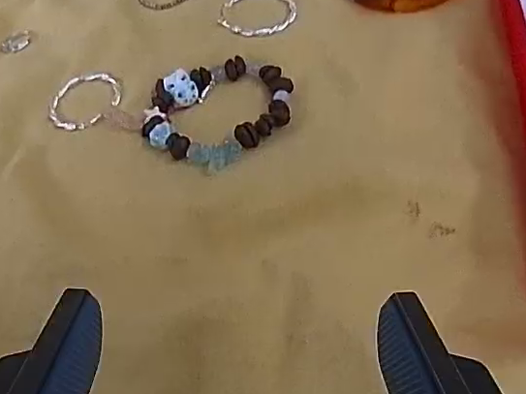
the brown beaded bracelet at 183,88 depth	0.280 m
